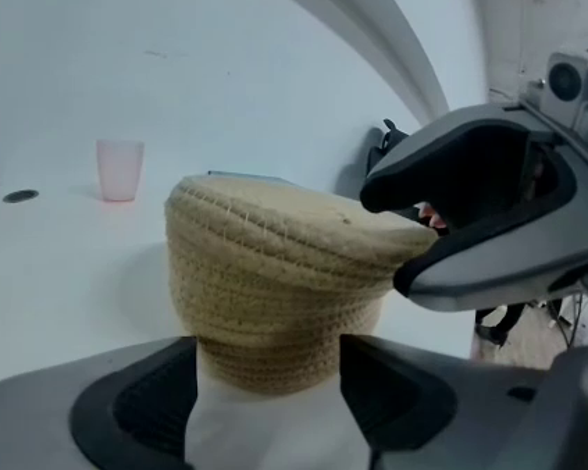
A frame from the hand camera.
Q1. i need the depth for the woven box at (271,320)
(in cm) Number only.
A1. 8.7

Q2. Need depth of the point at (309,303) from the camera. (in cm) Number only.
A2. 8.6

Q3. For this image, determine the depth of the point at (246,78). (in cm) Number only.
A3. 44.5

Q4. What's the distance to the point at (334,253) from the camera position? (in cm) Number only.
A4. 7.6

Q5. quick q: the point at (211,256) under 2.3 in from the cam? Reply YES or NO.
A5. NO

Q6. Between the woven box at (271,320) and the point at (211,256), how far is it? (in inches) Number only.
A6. 1.5

